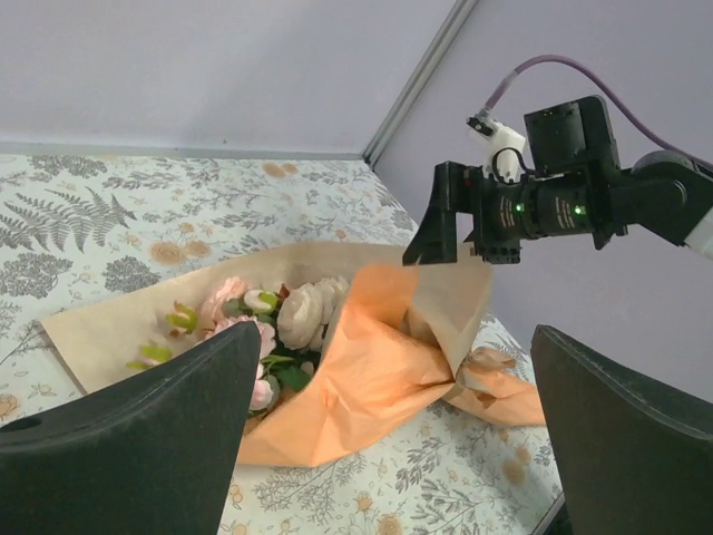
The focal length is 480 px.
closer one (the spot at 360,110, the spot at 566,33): the spot at 566,33
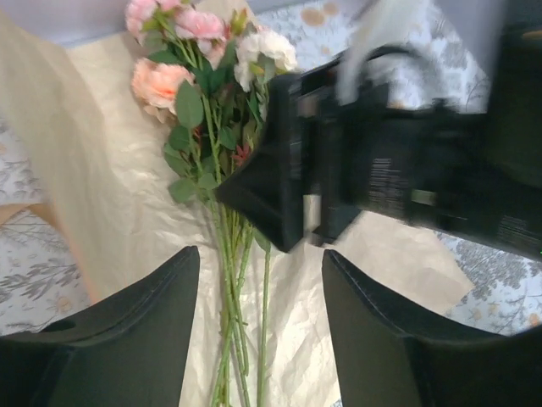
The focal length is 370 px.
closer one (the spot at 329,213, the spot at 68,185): the spot at 329,213
